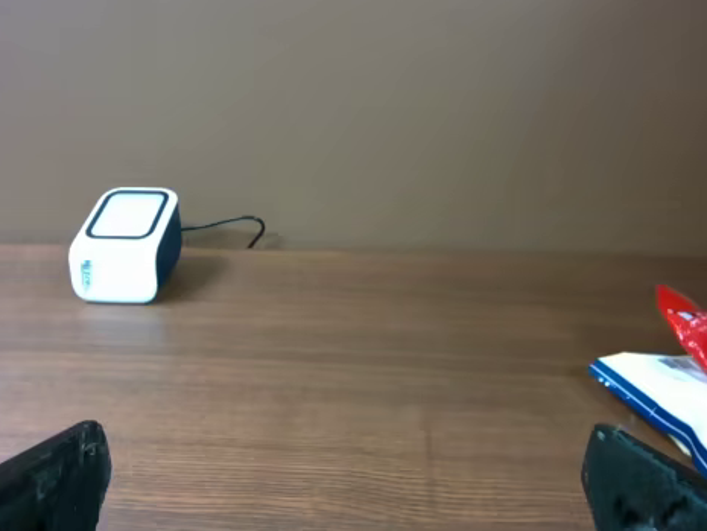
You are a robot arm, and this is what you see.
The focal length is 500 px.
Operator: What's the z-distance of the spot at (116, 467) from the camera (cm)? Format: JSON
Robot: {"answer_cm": 31.8}
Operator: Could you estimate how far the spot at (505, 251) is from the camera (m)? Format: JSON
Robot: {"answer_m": 0.649}
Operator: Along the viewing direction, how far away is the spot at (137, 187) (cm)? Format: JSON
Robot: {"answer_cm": 55.9}
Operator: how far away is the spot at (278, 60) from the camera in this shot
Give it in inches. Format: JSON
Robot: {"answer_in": 21.8}
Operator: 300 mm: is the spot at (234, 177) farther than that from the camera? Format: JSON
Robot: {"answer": true}
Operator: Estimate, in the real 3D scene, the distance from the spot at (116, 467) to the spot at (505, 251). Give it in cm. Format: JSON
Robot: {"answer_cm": 50.8}
